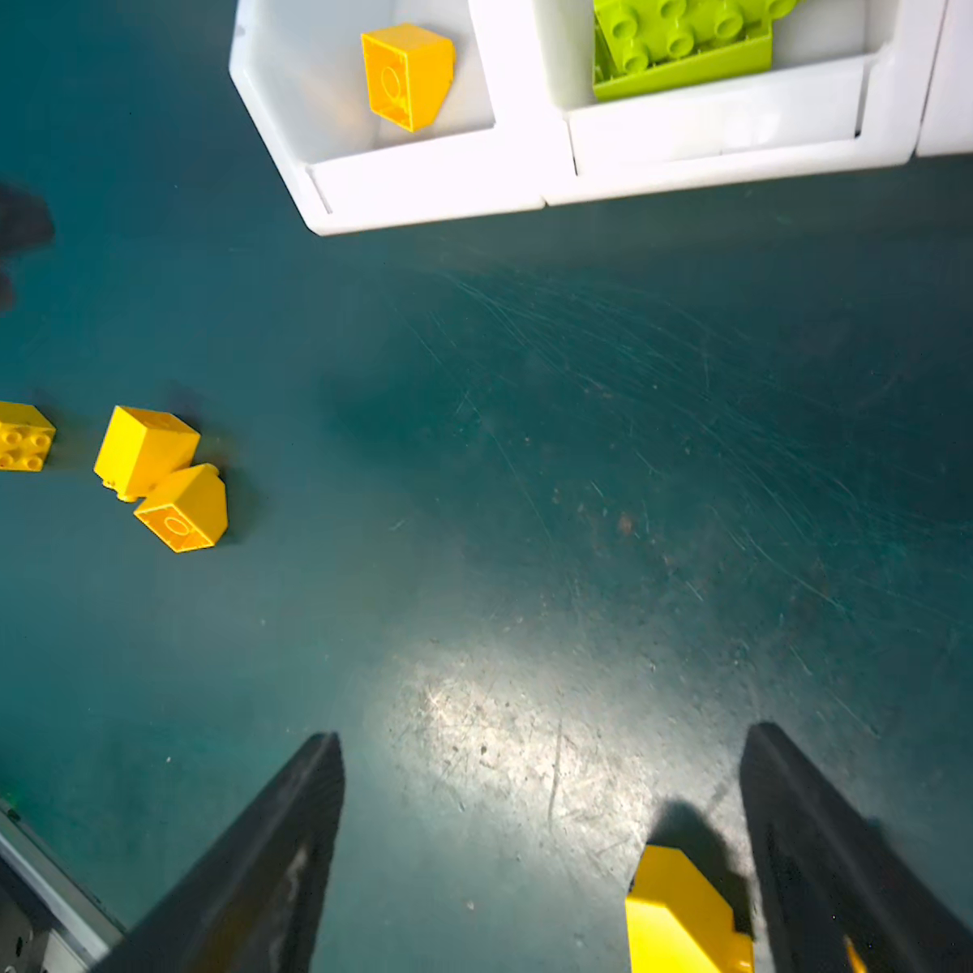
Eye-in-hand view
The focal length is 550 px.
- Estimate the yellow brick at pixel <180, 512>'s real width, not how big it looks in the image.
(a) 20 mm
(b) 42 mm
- (b) 42 mm
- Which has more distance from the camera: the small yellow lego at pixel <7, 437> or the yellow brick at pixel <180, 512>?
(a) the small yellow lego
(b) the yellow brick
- (a) the small yellow lego
